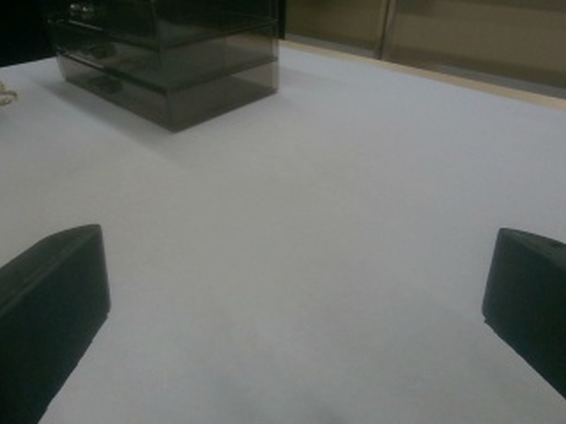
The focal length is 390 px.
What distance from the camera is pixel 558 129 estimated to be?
325 millimetres

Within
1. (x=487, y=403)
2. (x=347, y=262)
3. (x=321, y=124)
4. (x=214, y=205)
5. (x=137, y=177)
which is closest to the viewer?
(x=487, y=403)

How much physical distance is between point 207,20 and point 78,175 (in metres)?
0.16

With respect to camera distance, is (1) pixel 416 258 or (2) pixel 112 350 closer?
(2) pixel 112 350

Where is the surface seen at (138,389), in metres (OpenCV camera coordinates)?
(-0.056, 0.069, 0.144)

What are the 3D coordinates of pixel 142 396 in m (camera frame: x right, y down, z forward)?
(-0.054, 0.071, 0.143)

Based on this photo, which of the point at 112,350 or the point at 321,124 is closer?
the point at 112,350

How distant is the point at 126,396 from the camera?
0.467 feet

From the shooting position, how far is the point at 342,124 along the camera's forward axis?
333 mm

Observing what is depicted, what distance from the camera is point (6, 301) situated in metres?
0.06

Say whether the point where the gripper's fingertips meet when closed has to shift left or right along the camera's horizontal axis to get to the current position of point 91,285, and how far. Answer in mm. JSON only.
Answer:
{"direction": "left", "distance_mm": 44}

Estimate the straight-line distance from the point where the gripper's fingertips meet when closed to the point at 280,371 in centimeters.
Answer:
6.8

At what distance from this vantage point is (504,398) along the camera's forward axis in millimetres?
146

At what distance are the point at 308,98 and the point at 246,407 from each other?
12.07 inches

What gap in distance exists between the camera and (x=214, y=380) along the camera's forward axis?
0.15 metres

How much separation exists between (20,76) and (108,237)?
13.77 inches

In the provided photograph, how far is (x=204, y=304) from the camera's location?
178mm

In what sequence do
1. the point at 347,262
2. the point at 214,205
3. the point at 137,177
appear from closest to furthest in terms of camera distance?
1. the point at 347,262
2. the point at 214,205
3. the point at 137,177

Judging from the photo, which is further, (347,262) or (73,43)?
(73,43)

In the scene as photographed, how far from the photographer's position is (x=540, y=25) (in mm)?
1348

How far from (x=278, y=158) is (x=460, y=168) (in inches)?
5.05

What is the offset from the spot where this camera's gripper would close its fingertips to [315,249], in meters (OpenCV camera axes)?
(0.016, 0.012, 0.096)

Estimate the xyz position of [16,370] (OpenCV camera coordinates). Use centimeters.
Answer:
(-4.4, 2.6, 6.0)

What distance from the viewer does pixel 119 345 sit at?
0.16 meters

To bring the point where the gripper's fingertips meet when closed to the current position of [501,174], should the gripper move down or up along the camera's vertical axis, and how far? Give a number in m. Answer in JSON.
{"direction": "up", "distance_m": 0.034}
